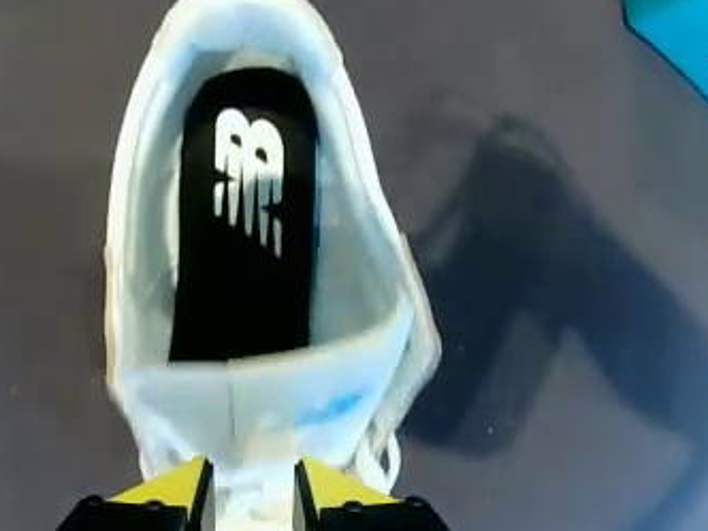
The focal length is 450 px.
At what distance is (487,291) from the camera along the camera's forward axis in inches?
10.11

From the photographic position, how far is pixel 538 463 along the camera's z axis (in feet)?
0.914

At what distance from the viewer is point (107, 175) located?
0.197 m

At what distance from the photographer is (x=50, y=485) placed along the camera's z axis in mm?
190

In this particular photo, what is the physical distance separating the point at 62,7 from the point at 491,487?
39.9 cm

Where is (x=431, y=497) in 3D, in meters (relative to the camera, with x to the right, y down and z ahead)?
(0.055, 0.144, 0.255)

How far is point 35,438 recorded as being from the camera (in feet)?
0.616

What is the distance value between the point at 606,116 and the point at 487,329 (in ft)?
0.613

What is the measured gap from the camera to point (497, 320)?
0.260 meters

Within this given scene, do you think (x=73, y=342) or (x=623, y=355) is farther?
(x=623, y=355)

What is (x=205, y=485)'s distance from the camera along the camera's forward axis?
9.4 cm

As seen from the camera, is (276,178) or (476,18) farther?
(476,18)

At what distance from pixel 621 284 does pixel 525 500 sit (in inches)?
6.62

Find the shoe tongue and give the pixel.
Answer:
[261,399]

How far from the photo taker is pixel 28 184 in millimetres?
184

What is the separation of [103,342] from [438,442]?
0.653 feet

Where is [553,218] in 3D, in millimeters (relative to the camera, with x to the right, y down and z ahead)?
(130, -31, 269)

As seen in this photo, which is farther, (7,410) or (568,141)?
(568,141)
